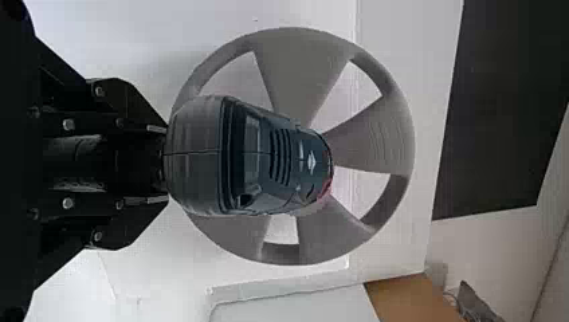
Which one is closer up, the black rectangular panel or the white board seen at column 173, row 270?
white board
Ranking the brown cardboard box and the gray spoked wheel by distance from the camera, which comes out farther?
brown cardboard box
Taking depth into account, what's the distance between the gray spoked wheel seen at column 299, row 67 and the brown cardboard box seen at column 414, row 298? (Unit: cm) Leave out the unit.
128.6
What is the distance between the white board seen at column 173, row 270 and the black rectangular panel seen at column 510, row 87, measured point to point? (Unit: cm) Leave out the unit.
132.5
